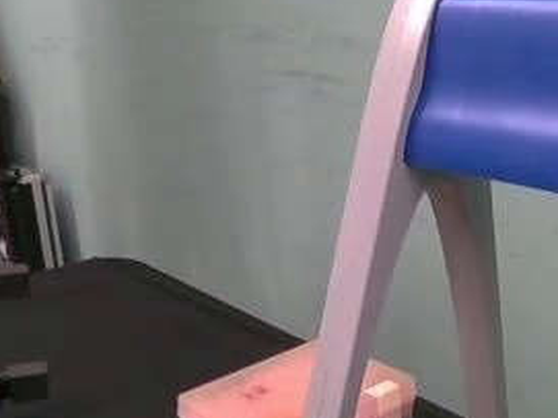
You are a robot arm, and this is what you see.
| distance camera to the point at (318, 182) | 40.5 in |
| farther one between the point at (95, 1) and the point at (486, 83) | The point at (95, 1) |
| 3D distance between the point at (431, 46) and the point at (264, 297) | 35.0 in |
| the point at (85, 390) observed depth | 22.9 in |
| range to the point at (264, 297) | 46.8 in |
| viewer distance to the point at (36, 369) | 14.9 in |
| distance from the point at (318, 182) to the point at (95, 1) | 24.2 in |
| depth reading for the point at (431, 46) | 12.8 in |
